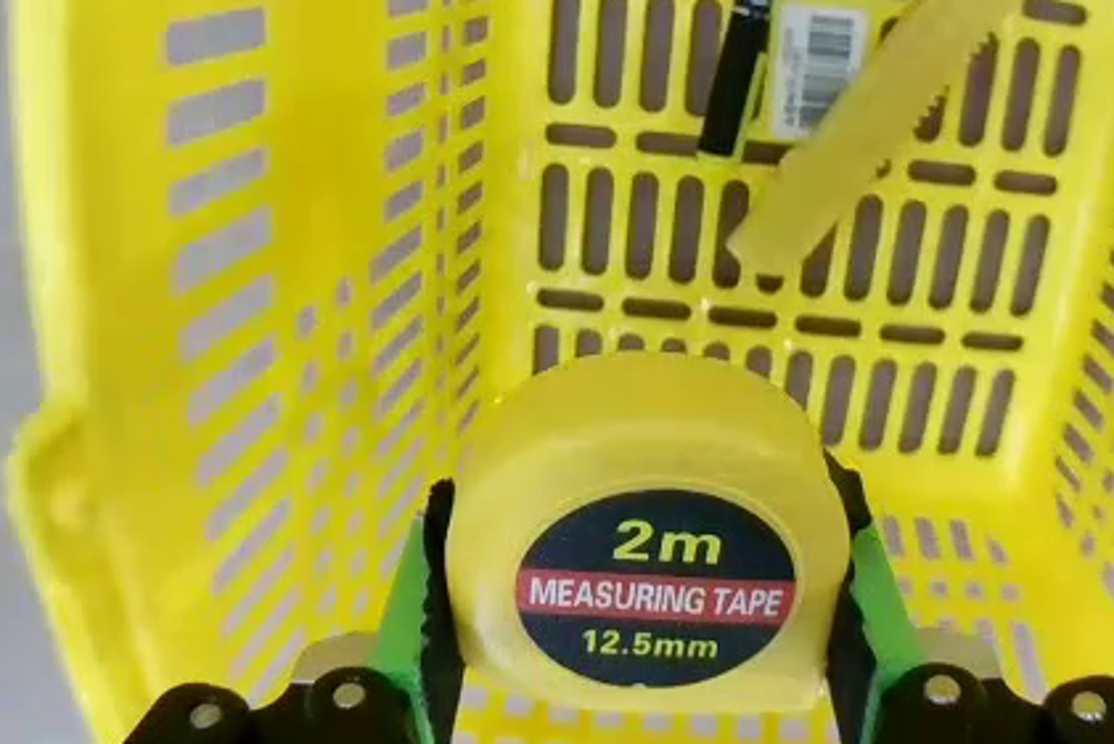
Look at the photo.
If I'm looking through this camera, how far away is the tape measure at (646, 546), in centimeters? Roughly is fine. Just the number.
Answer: 12
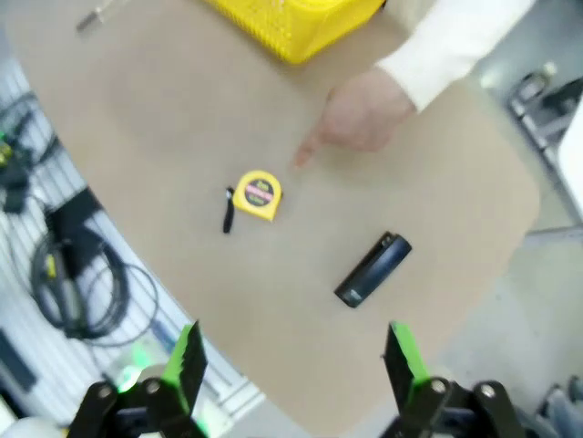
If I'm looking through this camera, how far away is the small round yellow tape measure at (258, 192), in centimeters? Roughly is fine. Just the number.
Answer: 43
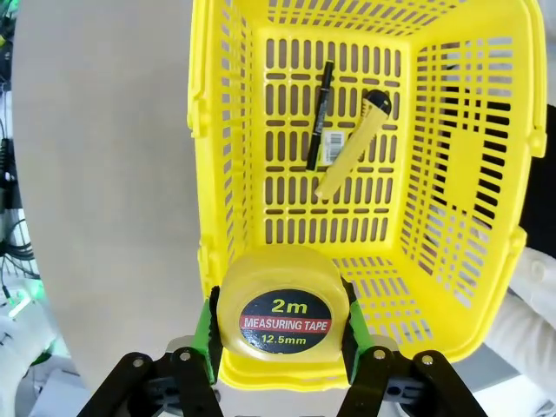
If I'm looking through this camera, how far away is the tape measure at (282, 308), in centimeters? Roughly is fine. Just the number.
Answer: 12
